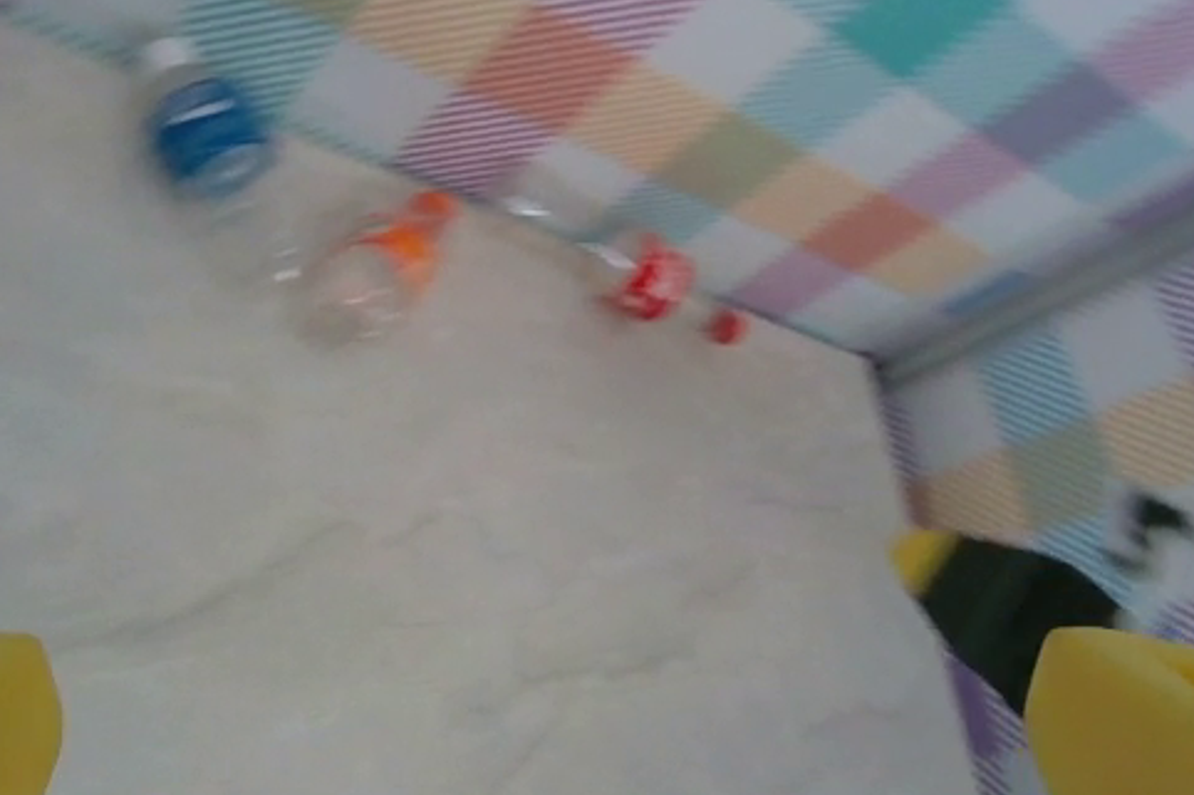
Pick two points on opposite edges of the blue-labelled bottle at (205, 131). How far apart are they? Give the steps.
Actual size ≈ 15.9 cm
Opposite edges: (152, 40), (289, 276)
Apparent size = √((289 − 152)² + (276 − 40)²) = 273 px
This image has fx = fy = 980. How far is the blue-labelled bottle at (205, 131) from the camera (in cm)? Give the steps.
Depth = focal length × actual size / apparent size = 980 × 15.9 / 273 = 57.1 cm
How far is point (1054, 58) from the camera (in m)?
0.677
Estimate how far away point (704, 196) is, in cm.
78.4
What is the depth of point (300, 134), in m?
0.663
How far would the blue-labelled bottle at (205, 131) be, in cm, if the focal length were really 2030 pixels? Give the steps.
Depth = focal length × actual size / apparent size = 2030 × 15.9 / 273 = 118.2 cm
